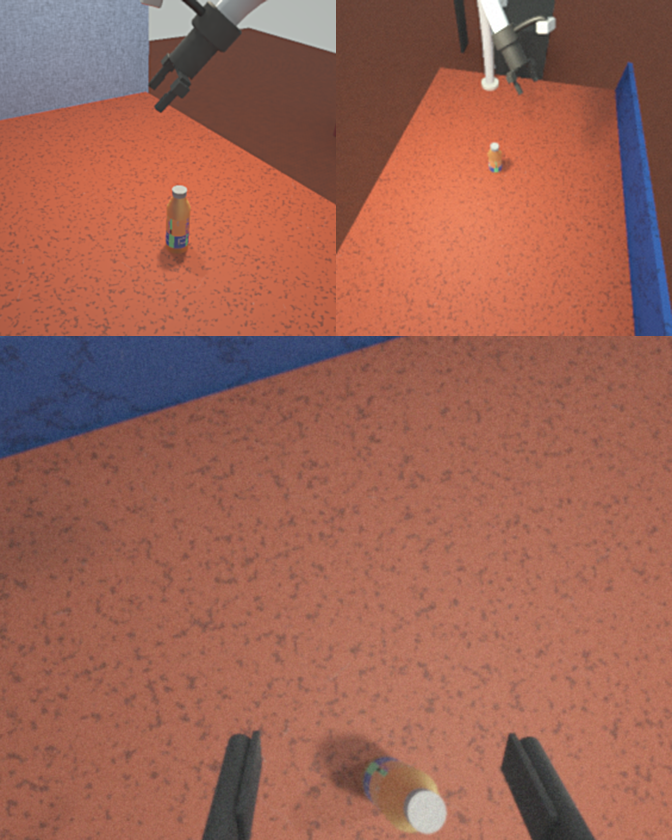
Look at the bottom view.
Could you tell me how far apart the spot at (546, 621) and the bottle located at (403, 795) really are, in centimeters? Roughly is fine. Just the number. 30
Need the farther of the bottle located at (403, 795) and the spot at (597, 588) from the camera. spot at (597, 588)
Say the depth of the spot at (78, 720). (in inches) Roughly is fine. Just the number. 19
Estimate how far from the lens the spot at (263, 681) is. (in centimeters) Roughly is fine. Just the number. 51
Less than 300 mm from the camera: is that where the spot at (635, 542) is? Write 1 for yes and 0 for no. 0
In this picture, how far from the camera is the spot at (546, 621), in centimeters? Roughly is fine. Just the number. 57
